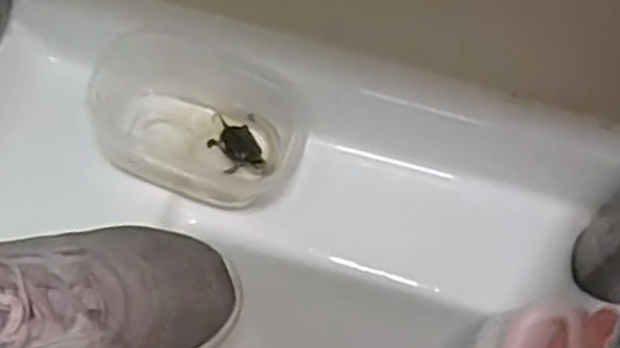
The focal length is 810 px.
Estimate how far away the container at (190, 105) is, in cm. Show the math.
Opposite edges: (91, 76), (299, 162)
Actual span ≈ 13.8 cm
Span in the image = √((299 - 91)² + (162 - 76)²) = 225 px
Distance from the camera = focal length × actual span / span in the image = 810 × 13.8 / 225 = 49.7 cm
